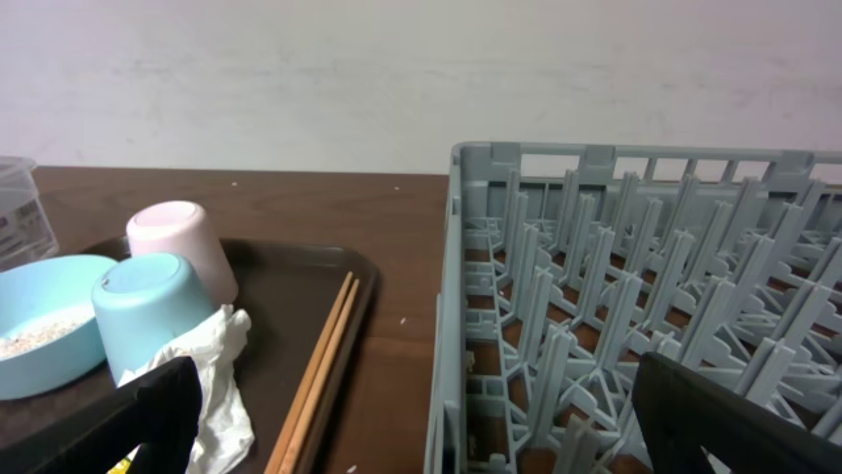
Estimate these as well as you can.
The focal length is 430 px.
The rice: nearer than 16 cm to the end effector's fingertips? no
Could you tell me how far to the left or right the brown tray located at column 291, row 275 is from the fingers? left: 12.0 cm
Forward gap along the tool axis between gripper tips and the brown tray? 27.7 cm
